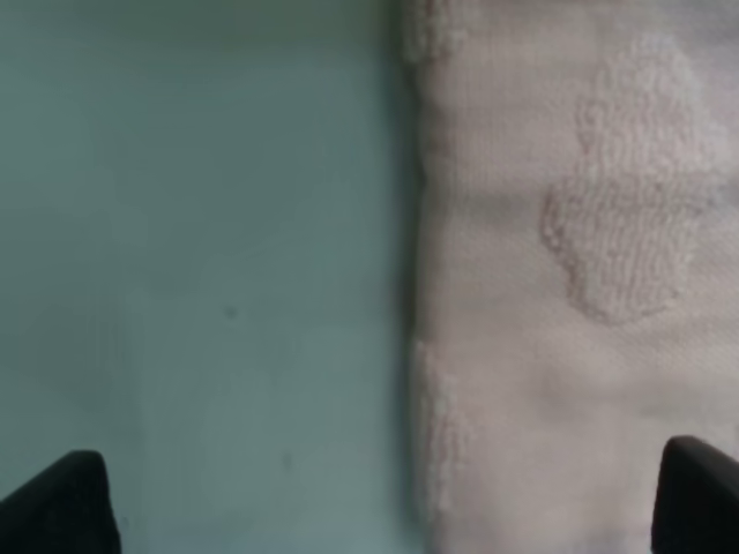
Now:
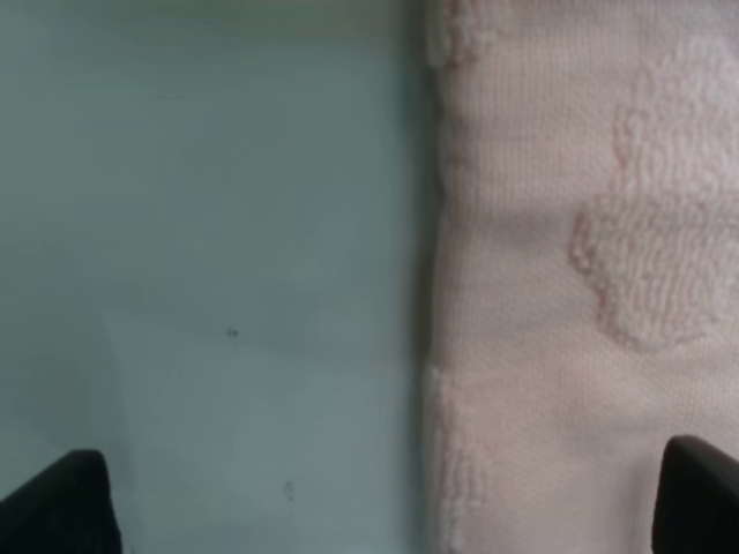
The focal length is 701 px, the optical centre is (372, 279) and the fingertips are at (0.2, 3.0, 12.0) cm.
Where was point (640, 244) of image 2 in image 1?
[604, 222]
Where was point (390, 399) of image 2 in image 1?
[378, 373]
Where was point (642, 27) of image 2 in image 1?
[599, 25]
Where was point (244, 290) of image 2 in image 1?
[242, 272]
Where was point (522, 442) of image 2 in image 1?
[501, 409]
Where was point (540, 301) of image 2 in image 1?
[516, 277]
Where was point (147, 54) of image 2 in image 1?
[149, 52]
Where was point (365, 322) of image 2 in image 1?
[354, 301]
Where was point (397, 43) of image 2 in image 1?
[378, 41]
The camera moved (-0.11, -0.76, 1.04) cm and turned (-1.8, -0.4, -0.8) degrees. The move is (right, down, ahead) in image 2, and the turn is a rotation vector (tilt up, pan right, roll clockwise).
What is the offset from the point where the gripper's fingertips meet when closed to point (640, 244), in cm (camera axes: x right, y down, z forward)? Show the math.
In image 1: (604, 222)
Lens distortion: small
With the camera's turn undone = (604, 222) rotated by (1.8, 0.4, 0.8) degrees = (611, 203)
Disparity in y = 203 - 244 = -41 px
Pixels from centre = 203 - 279 = -76 px
Depth = (focal length · move down - pixels from centre · move ahead) / disparity = (701 · (-0.76) - (-76) · 1.04) / (-41) = (-532.76 - (-79.04)) / (-41) = -453.72 / (-41) = 11.1 cm
Right of the camera = (x - centre x) · depth / focal length = (640 - 372) · 11.1 / 701 = 4.2 cm
Down from the camera = (y - centre y) · depth / focal length = (244 - 279) · 11.1 / 701 = -0.6 cm
From the fingertips = (right, down, depth) - fingertips = (4.2, -0.6, 11.1) - (0.2, 3.0, 12.0) = (4.0, -3.6, -0.9) cm
Between the fingers? no
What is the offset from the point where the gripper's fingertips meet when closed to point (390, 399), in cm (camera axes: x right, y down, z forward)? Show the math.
In image 1: (378, 373)
Lens distortion: small
With the camera's turn undone = (378, 373) rotated by (1.8, 0.4, 0.8) degrees = (382, 351)
Disparity in y = 351 - 399 = -48 px
Pixels from centre = 351 - 279 = 72 px
Depth = (focal length · move down - pixels from centre · move ahead) / disparity = (701 · (-0.76) - 72 · 1.04) / (-48) = (-532.76 - 74.88) / (-48) = -607.64 / (-48) = 12.7 cm
Right of the camera = (x - centre x) · depth / focal length = (390 - 372) · 12.7 / 701 = 0.3 cm
Down from the camera = (y - centre y) · depth / focal length = (399 - 279) · 12.7 / 701 = 2.2 cm
From the fingertips = (right, down, depth) - fingertips = (0.3, 2.2, 12.7) - (0.2, 3.0, 12.0) = (0.1, -0.8, 0.7) cm
Between the fingers? maybe
